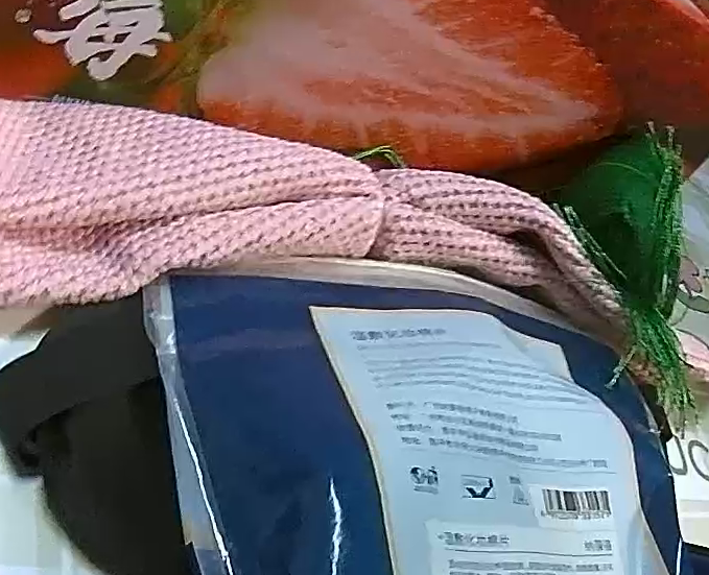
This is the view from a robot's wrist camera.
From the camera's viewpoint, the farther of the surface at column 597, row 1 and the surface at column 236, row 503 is the surface at column 597, row 1.
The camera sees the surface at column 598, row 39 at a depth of 25.6 centimeters.
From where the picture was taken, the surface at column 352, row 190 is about 24.9 centimeters away.
